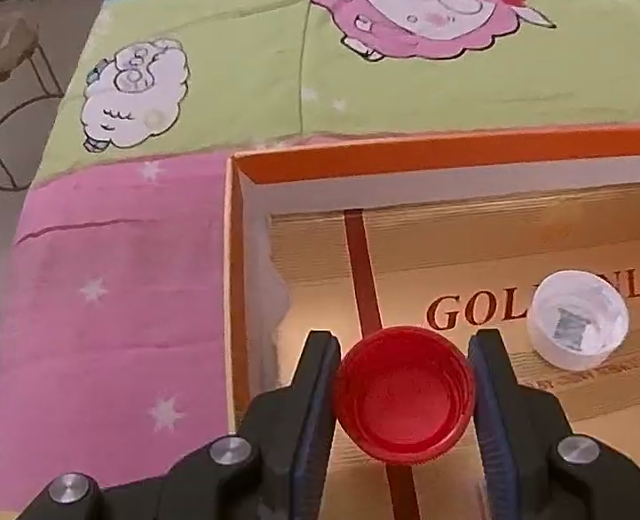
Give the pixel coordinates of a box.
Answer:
[590,141]

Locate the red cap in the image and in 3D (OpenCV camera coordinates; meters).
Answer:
[401,394], at (0.017, 0.029, 0.114)

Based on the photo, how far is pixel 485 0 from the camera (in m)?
0.255

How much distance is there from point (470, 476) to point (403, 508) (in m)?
0.020

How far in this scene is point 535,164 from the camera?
6.70 inches

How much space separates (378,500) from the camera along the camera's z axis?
13.3cm

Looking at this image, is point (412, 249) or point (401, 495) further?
point (412, 249)

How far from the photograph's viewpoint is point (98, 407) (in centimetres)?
15.3

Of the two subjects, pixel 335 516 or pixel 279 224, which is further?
pixel 279 224

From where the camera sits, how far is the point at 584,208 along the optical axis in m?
0.179

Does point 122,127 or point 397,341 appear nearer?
point 397,341

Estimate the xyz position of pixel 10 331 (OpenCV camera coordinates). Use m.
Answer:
(-0.108, 0.027, 0.166)

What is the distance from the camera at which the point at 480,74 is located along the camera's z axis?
0.225 meters

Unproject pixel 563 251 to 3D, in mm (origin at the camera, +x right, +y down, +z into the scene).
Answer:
(81, -2, 171)

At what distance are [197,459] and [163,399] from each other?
0.256ft

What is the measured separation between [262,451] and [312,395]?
1.7 cm

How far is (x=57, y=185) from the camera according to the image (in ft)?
0.649

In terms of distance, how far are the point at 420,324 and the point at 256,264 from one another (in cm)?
5.3

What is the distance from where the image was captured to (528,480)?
2.87 inches
